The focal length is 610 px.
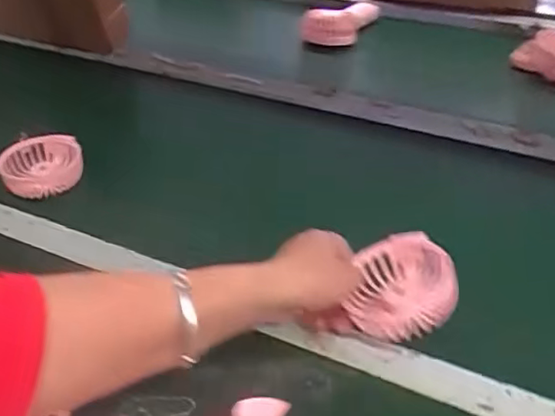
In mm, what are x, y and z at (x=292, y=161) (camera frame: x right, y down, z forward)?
(21, -67, 878)

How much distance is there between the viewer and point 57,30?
86.6 cm

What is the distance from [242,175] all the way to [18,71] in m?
0.432

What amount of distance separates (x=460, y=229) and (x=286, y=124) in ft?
0.937

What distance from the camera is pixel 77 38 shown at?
2.837ft

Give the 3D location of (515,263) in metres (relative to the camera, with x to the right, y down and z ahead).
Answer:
(0.330, 0.077, 0.854)

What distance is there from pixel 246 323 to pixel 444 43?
2.383 feet

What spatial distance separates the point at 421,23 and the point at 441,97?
0.178m

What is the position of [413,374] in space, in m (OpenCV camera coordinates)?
(0.105, 0.128, 0.472)

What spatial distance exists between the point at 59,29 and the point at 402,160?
0.520 meters

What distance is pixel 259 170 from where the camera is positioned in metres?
0.919

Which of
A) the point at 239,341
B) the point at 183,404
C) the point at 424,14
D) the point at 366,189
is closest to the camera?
the point at 183,404

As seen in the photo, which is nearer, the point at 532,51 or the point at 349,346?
the point at 349,346

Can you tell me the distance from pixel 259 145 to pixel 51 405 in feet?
1.926

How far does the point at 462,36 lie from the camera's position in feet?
3.316

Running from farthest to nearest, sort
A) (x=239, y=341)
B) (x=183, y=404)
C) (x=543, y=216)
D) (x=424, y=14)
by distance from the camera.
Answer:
(x=424, y=14) → (x=543, y=216) → (x=239, y=341) → (x=183, y=404)

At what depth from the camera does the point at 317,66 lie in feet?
3.262

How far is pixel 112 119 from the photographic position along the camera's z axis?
980 mm

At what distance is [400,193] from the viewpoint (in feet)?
2.784

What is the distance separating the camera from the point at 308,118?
32.78 inches

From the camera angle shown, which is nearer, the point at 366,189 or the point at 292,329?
the point at 292,329

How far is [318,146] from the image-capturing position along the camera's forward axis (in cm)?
84.0
